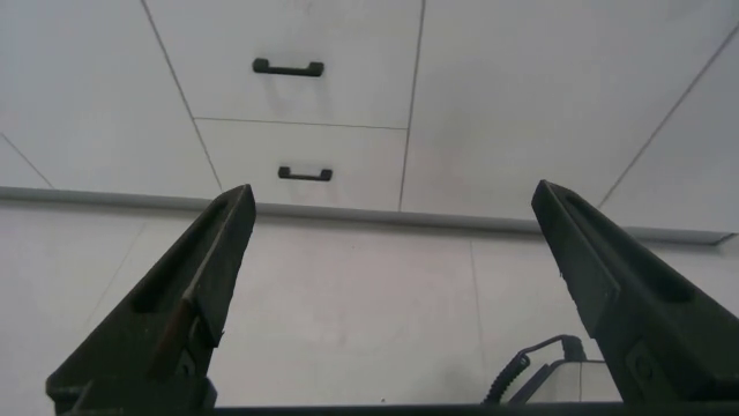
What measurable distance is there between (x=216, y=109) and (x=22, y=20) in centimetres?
24.8

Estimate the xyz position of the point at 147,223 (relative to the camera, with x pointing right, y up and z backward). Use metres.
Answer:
(-0.464, -0.028, -0.800)

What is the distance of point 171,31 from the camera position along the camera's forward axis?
1.589ft

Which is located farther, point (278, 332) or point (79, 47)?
point (278, 332)

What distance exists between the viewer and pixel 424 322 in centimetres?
68.7

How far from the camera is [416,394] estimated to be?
611 millimetres

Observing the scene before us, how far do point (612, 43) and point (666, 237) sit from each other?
519 mm

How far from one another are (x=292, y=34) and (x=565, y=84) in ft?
1.18

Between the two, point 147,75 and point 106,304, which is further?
point 106,304

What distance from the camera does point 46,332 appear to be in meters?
0.65

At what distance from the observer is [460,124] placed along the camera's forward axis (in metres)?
0.56

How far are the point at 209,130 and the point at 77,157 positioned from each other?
0.27 meters

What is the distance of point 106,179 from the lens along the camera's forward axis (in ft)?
2.31

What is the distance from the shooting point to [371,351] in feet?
2.13

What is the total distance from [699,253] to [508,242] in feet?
1.39

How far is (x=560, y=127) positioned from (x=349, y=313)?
46.2cm

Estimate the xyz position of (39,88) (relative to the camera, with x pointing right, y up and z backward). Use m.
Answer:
(-0.487, 0.181, -0.566)

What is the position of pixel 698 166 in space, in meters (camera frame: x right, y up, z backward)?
(0.522, 0.067, -0.595)

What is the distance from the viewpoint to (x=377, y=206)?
699mm

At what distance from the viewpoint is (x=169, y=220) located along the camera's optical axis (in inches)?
31.77
